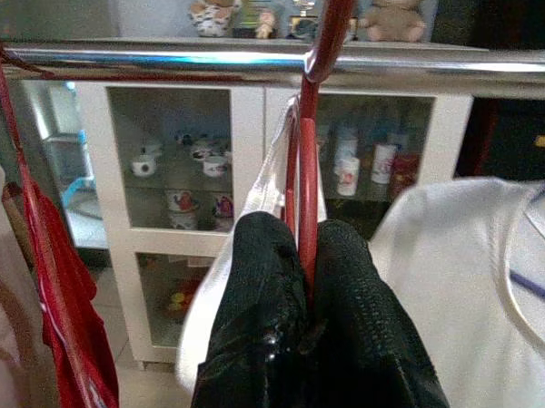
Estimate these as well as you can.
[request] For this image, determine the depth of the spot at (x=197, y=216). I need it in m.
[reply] 0.833
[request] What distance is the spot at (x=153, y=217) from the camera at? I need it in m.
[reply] 0.853
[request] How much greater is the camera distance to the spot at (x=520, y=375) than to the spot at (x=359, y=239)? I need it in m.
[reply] 0.180
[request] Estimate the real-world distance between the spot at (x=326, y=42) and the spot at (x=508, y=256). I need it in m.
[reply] 0.239
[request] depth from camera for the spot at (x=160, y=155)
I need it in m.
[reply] 0.819
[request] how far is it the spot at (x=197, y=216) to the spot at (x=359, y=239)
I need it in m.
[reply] 0.772
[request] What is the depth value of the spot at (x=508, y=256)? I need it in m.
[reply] 0.253
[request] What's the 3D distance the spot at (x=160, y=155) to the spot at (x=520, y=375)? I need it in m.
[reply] 0.738
